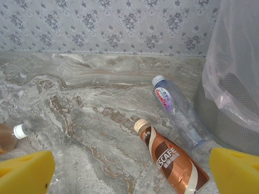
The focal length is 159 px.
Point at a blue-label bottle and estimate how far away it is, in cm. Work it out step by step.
Location: (178, 109)
Endpoints: (155, 76), (200, 143)
Size in pixels = √((200 - 155)² + (143 - 76)²) = 81 px
Actual size ≈ 17.7 cm
Depth = focal length · actual size / size in pixels = 159 · 17.7 / 81 = 34.7 cm
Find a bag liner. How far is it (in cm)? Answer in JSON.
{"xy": [242, 52], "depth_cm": 16.1}
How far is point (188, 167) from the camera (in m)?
0.253
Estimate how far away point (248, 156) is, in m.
0.077
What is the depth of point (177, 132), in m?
0.336
